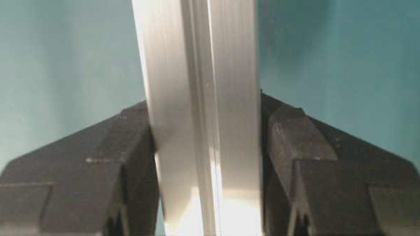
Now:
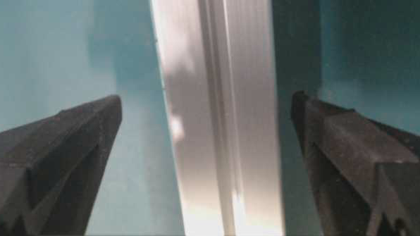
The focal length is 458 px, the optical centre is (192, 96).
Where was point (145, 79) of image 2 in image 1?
hidden
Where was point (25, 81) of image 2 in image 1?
[58, 3]
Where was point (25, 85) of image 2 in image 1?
[58, 6]
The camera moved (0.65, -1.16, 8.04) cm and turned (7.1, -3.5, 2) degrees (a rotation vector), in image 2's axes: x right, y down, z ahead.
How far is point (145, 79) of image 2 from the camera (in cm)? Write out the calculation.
Same point in image 1: hidden, so can't triangulate
Depth ≈ 17.7 cm
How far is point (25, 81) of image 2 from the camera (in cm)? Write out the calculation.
Same point in image 1: (58, 3)
Lens distortion: small
With the camera's turn undone = (58, 3) rotated by (-7.1, 3.5, -2) degrees = (88, 66)
Shift in x = 88 − 25 = 63 px
Pixels from centre = 88 − 192 = -104 px
Depth = (focal length × move right − pixels from centre × move ahead) ÷ shift = (458 × 0.65 − (-104) × 8.04) ÷ 63 = (297.7 − (-836.16)) ÷ 63 = 1133.86 ÷ 63 = 18.0 cm
